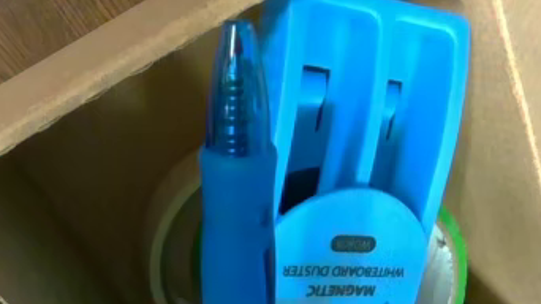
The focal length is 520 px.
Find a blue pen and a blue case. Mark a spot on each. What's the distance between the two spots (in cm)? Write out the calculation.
Blue pen: at (238, 152), depth ≈ 7.1 cm
Blue case: at (364, 51), depth ≈ 12.4 cm
Difference across the image ≈ 4.0 cm
Depth difference = 12.4 - 7.1 = 5.3 cm
Straight-line distance = √(difference across the image² + depth difference²) = √(4.0² + 5.3²) = 6.6 cm
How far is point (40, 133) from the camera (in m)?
0.193
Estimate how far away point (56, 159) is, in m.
0.197
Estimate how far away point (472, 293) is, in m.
0.227
